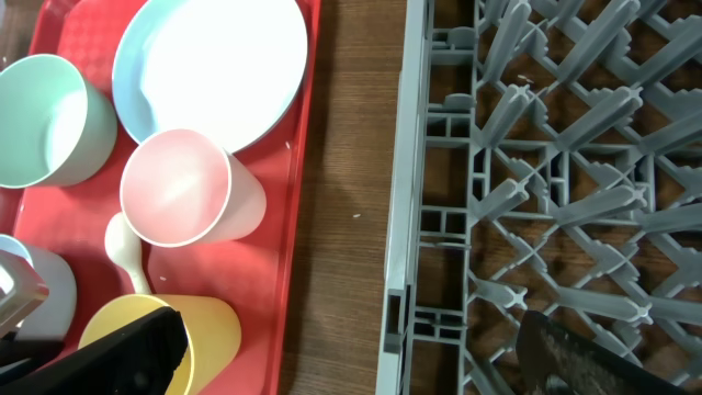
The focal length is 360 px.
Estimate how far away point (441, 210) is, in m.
0.254
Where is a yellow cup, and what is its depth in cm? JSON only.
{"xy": [203, 323], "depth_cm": 22.8}
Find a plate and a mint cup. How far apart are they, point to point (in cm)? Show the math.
Plate: pixel (208, 66), depth: about 32.8 cm
Mint cup: pixel (44, 121), depth: about 34.7 cm
Offset across the image: about 17.6 cm
Depth offset = 34.7 - 32.8 = 1.9 cm
Total distance = sqrt(offset across the image^2 + depth offset^2) = sqrt(17.6^2 + 1.9^2) = 17.7 cm
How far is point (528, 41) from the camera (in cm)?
25.9
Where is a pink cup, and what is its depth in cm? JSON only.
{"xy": [180, 188], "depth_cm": 26.9}
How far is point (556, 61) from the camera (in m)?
0.271
